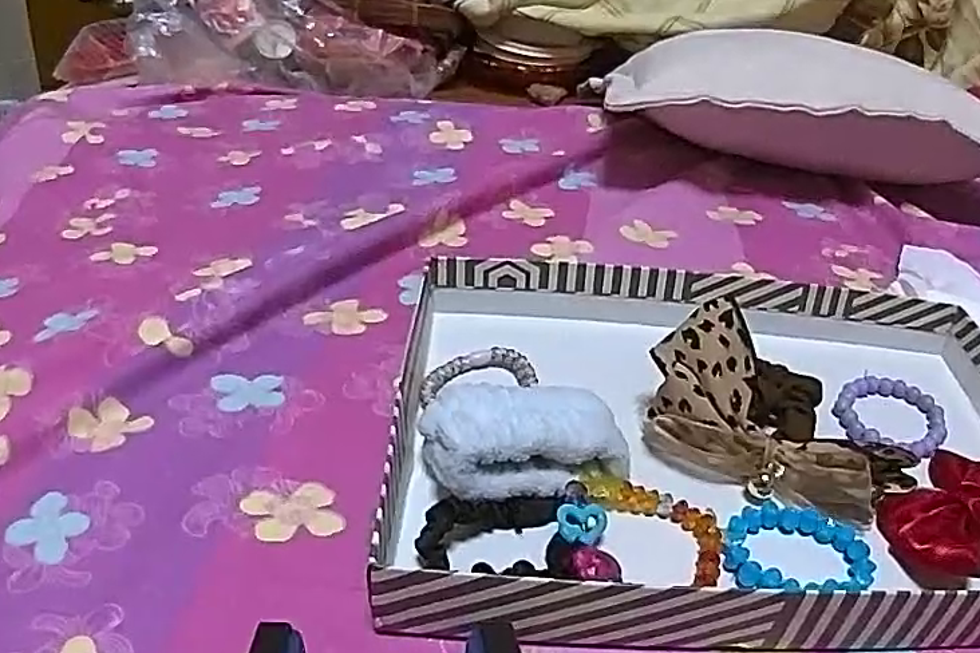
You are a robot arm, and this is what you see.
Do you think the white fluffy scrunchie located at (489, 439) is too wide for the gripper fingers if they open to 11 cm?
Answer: No.
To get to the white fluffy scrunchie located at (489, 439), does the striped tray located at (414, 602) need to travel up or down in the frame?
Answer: up
